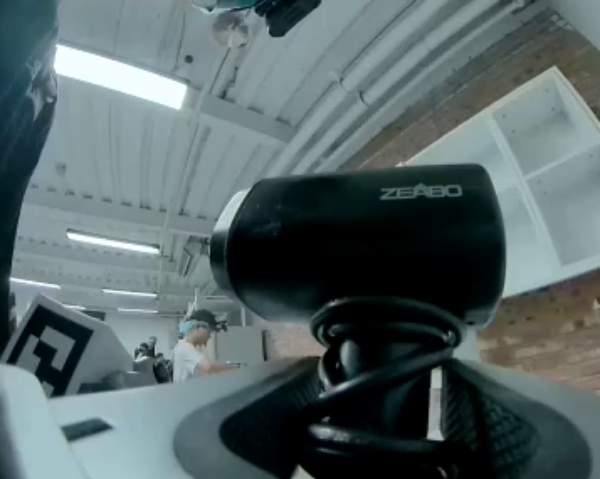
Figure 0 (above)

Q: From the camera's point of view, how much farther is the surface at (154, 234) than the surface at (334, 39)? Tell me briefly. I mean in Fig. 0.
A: Just about 2.19 m.
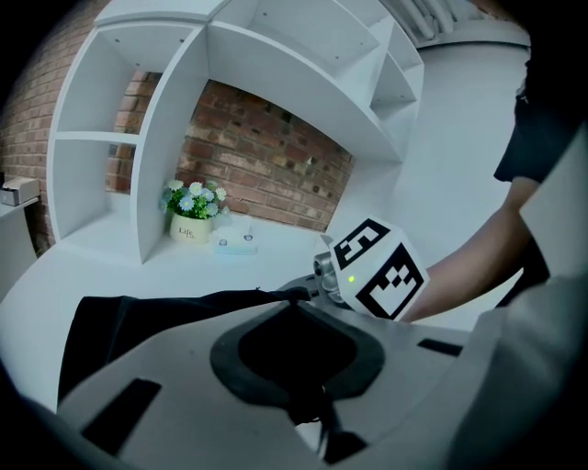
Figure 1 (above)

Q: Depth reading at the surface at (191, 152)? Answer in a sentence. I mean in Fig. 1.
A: Its depth is about 0.39 m.
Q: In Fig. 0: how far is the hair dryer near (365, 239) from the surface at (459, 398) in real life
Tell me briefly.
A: Roughly 0.08 m in a straight line.
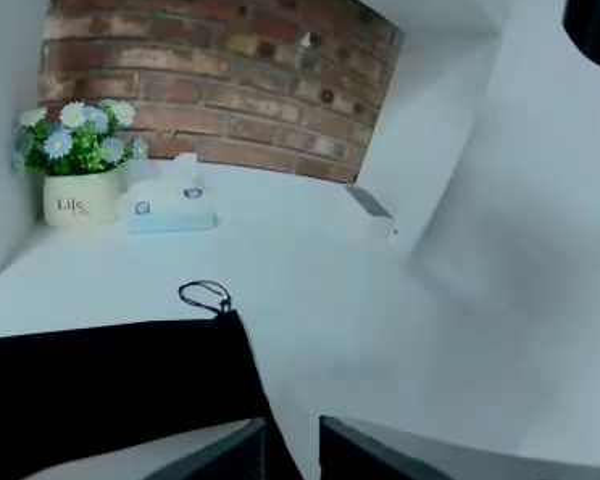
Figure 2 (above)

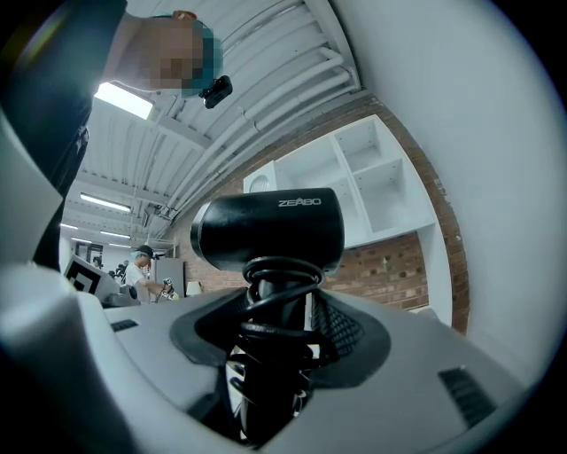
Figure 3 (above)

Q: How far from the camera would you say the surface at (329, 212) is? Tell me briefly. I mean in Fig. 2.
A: Close to 0.62 m.
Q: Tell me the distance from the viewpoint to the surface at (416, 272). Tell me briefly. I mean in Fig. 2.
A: Roughly 0.47 m.
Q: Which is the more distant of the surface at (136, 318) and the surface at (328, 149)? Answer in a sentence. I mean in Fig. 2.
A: The surface at (328, 149) sits farther back.
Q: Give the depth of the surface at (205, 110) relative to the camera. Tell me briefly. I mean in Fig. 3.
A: Approximately 1.15 m.
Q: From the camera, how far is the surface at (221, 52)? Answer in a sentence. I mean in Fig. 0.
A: The surface at (221, 52) sits about 1.47 m away.
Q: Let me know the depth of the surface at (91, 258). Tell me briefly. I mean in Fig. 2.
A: Maybe 0.24 m.
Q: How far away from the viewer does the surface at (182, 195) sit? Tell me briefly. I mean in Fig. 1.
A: Around 0.30 m.
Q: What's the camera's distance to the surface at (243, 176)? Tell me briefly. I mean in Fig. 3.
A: Depth: 1.61 m.
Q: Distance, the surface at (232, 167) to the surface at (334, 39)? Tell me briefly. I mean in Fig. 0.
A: Somewhere around 1.59 m.
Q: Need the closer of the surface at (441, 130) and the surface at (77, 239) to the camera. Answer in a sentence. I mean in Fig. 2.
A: The surface at (77, 239) is in front.
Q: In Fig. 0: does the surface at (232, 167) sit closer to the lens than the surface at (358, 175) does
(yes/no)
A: No
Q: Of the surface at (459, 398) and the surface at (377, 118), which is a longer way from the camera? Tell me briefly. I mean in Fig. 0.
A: The surface at (377, 118).
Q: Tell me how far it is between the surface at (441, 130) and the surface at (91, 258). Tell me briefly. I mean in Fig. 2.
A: Just about 0.64 m.
